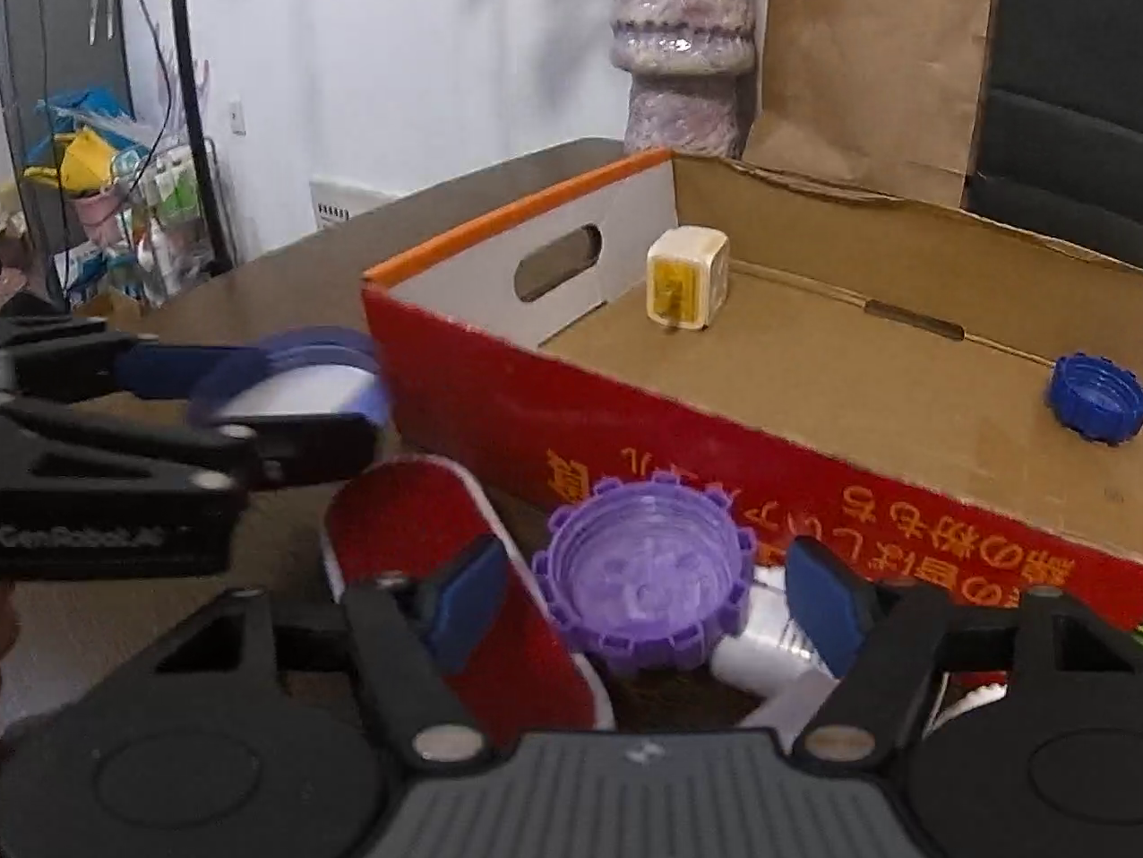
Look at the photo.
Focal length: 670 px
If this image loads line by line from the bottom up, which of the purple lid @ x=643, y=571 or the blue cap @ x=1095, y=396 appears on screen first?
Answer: the purple lid
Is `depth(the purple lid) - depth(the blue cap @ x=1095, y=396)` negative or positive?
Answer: negative
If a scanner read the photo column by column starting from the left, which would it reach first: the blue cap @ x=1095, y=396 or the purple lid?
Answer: the purple lid
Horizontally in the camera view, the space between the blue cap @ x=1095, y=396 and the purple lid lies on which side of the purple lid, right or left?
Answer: right
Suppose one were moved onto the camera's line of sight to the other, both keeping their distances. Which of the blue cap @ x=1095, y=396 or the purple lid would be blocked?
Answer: the blue cap
